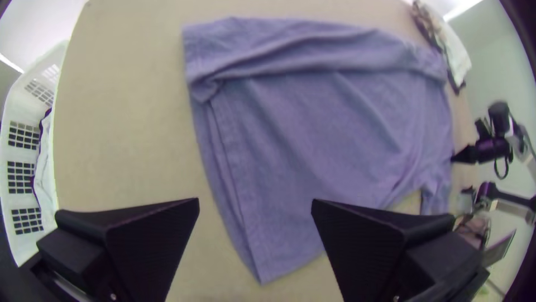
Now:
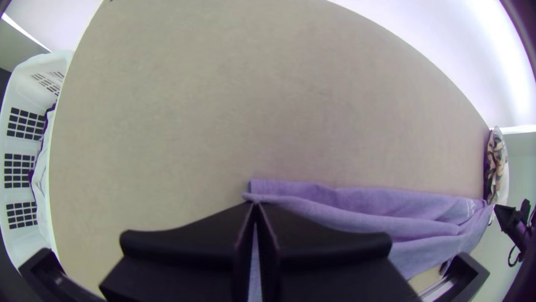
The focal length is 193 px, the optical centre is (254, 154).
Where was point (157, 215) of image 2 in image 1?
[133, 72]
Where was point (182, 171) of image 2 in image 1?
[147, 44]
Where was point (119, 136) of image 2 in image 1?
[110, 48]
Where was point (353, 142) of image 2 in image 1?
[244, 5]
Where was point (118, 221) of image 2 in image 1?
[106, 93]
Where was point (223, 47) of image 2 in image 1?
out of view
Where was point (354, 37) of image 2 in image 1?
out of view
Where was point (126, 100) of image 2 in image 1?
[113, 33]
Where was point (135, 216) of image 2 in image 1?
[119, 81]
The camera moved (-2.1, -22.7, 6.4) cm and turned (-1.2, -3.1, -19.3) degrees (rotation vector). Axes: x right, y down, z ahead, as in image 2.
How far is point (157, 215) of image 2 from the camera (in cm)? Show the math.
Match in image 1: (133, 72)
Lens distortion: too large to triangulate
Depth ~ 15.8 cm
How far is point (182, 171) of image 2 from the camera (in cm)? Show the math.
Match in image 1: (147, 44)
Lens distortion: too large to triangulate
Depth ~ 16.1 cm
